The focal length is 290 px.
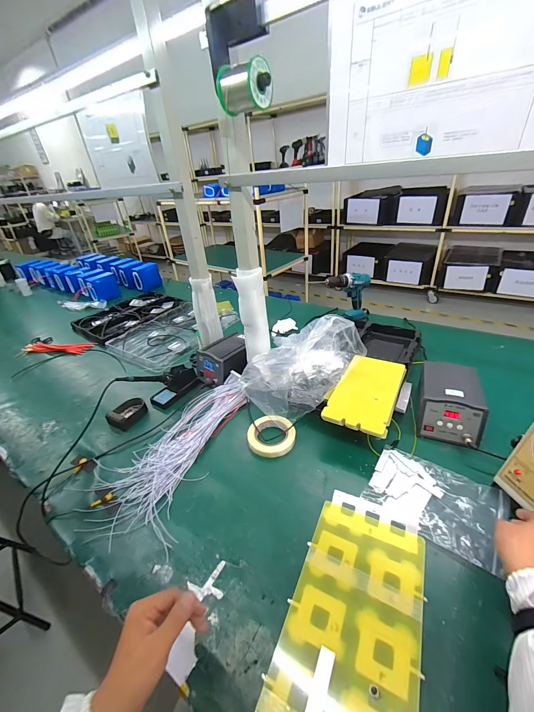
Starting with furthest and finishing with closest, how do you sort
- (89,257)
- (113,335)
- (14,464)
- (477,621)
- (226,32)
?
(89,257) > (113,335) > (14,464) > (226,32) > (477,621)

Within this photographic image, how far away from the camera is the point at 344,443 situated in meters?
0.71

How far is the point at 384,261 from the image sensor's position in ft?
8.50

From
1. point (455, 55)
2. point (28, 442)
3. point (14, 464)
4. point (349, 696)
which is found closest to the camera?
point (349, 696)

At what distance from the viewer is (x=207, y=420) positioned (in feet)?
2.49

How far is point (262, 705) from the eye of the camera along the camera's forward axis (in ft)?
0.92

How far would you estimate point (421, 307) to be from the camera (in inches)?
102.53

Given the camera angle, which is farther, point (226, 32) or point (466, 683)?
point (226, 32)

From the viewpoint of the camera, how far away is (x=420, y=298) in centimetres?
257.9

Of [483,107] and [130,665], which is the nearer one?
[130,665]

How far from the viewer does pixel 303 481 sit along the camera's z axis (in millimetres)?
625

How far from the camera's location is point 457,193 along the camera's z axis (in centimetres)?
214.0

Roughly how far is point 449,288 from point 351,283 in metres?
1.80

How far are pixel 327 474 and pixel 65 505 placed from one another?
0.55 m

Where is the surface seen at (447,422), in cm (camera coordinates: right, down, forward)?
(40.9, 15.1, 66.5)

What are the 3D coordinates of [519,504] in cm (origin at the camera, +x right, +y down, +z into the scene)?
(43.9, 25.8, 51.0)

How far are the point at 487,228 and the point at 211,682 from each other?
2.81m

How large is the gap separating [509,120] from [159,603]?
0.72 metres

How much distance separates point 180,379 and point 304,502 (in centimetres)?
50.0

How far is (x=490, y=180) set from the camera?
205.7 centimetres

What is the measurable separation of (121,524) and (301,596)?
38.9cm

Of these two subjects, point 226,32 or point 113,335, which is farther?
point 113,335

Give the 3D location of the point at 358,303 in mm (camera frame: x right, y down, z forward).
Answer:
(353, -202, 1135)
